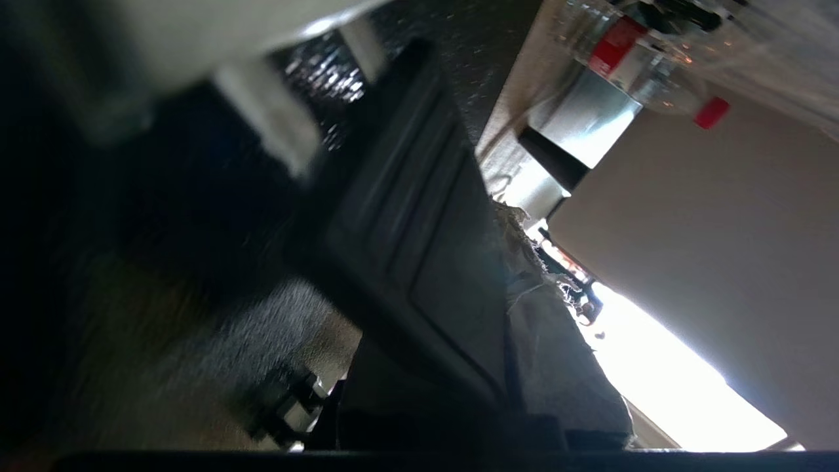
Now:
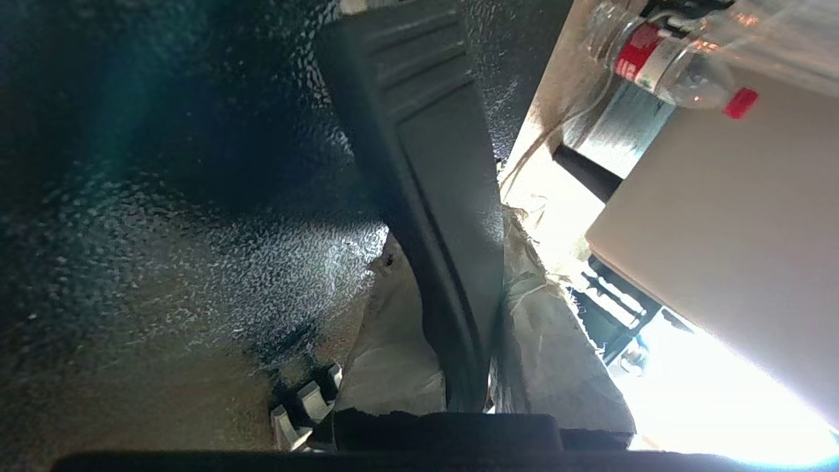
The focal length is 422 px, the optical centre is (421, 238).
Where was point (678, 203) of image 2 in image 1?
[639, 201]
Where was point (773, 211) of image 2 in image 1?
[727, 216]
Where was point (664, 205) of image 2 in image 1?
[625, 202]
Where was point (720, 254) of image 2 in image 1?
[675, 253]
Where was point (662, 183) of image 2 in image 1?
[625, 180]
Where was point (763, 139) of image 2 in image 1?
[725, 146]
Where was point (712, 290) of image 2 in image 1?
[664, 286]
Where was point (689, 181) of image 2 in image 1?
[651, 180]
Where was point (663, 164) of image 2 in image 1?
[627, 161]
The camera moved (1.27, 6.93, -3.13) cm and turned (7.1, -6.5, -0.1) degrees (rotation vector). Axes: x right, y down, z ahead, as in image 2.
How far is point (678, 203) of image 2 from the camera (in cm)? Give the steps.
Match in image 1: (639, 201)
Lens distortion: small
Corrected for the turn = (639, 201) rotated by (-7.1, 6.5, 0.1) degrees = (703, 253)
Parallax in y = 253 - 203 = 50 px
Pixels from centre = 253 - 238 = 15 px
Depth = (focal length * move down - pixels from centre * move ahead) / parallax = (422 * 6.93 - 15 * (-3.13)) / 50 = (2924.46 - (-46.95)) / 50 = 2971.41 / 50 = 59.4 cm
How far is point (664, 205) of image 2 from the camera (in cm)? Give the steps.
Match in image 1: (625, 202)
Lens distortion: small
Corrected for the turn = (625, 202) rotated by (-7.1, 6.5, 0.1) degrees = (687, 254)
Parallax in y = 254 - 205 = 49 px
Pixels from centre = 254 - 238 = 16 px
Depth = (focal length * move down - pixels from centre * move ahead) / parallax = (422 * 6.93 - 16 * (-3.13)) / 49 = (2924.46 - (-50.08)) / 49 = 2974.54 / 49 = 60.7 cm
